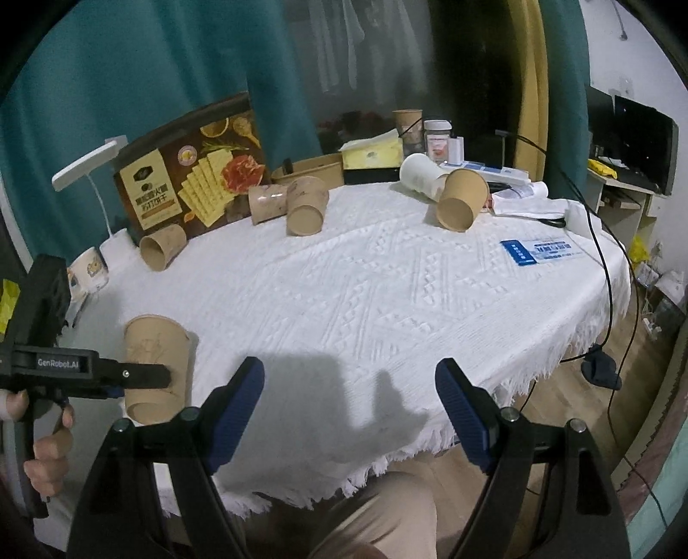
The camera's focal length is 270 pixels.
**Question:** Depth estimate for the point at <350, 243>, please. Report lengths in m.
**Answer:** That's 0.350 m.

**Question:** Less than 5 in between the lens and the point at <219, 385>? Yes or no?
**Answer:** No.

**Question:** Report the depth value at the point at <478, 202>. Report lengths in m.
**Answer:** Approximately 0.309 m.

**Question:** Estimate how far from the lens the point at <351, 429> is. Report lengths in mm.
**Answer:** Depth: 166 mm.

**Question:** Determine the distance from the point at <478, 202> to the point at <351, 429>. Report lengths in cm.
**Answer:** About 30.9 cm apart.

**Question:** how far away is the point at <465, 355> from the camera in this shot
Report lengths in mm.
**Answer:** It's 195 mm away.

